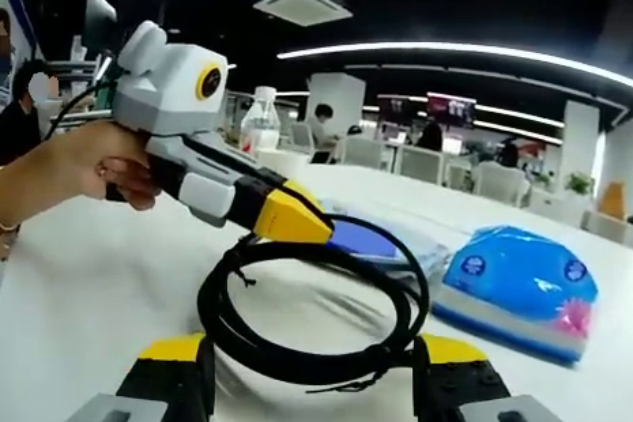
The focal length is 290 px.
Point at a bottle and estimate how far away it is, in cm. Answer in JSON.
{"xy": [259, 130], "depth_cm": 41.3}
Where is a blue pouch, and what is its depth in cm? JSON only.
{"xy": [513, 283], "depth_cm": 16.3}
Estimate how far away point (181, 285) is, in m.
0.200
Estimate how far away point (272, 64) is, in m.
4.713
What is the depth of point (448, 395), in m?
0.060
